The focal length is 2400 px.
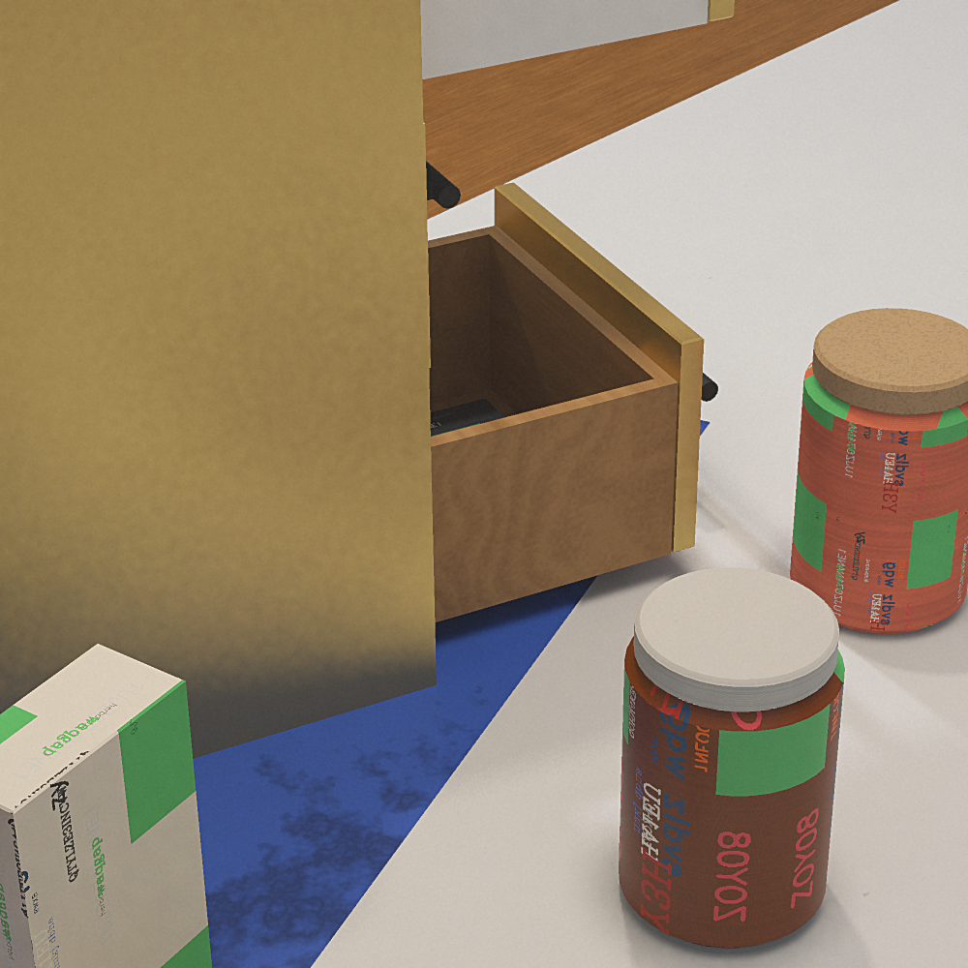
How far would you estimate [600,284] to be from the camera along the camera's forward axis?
1.164m

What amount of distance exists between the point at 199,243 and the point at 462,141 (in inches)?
95.75

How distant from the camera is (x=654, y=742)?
2.990 ft

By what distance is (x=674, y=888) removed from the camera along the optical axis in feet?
3.082

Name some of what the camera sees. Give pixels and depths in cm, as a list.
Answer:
- jar (885,470): 108.2 cm

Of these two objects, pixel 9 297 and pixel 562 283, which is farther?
pixel 562 283

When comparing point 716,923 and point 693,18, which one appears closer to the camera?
point 716,923

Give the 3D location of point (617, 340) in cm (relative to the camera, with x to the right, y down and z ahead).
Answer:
(6.4, -6.9, 115.1)

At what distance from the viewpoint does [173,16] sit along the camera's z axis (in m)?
0.886

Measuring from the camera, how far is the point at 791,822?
92.0 centimetres

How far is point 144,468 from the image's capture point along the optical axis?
97.5 cm

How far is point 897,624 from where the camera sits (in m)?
1.126

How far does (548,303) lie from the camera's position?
1205 millimetres

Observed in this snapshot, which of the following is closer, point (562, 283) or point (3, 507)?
point (3, 507)

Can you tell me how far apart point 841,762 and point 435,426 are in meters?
0.283

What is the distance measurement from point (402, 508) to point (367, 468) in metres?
0.029

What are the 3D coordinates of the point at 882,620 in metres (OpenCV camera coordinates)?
(0.186, 0.064, 1.124)

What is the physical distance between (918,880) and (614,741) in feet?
0.502
